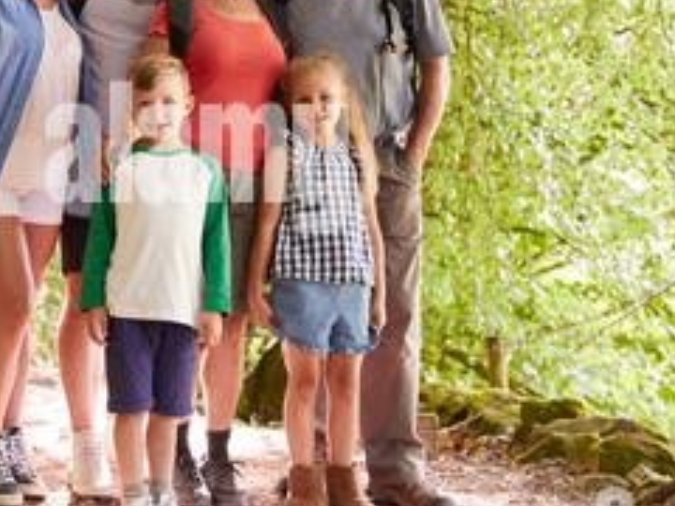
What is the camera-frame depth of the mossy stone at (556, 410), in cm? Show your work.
Edge pixels: (519, 412), (586, 412)
Real size parallel to the image plane ≈ 30.6 cm
Size in pixels = 586 - 519 = 67 px
Focal length ≈ 1170 px
Distance = focal length * real size / size in pixels = 1170 * 30.6 / 67 = 534.4 cm
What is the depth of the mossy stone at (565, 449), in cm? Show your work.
Edge pixels: (519, 458), (599, 465)
Real size parallel to the image plane ≈ 33.3 cm
Size in pixels = sqrt((599 - 519)^2 + (465 - 458)^2) = 80 px
Distance = focal length * real size / size in pixels = 1170 * 33.3 / 80 = 487.0 cm
